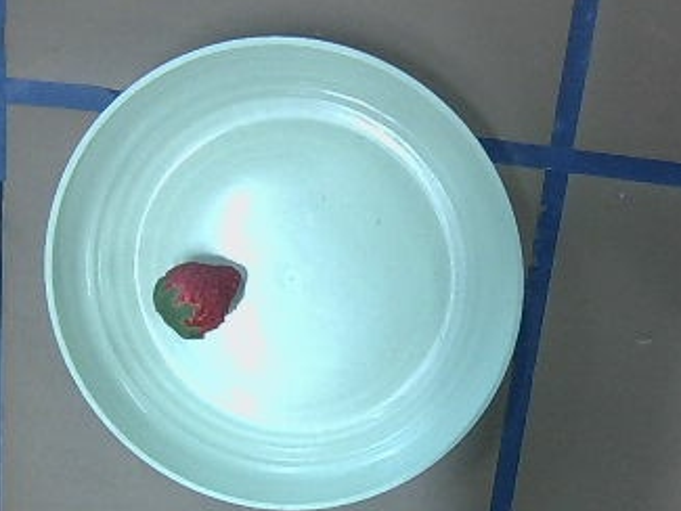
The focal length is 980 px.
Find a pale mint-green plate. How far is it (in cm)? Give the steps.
Pixel: (296, 160)
Edges: (47, 273), (520, 273)
Apparent span = 520 − 47 = 473 px
True span ≈ 19.5 cm
Distance = focal length × true span ÷ apparent span = 980 × 19.5 ÷ 473 = 40.4 cm
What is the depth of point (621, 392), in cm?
44.0
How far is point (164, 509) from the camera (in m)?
0.461
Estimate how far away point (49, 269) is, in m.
0.400
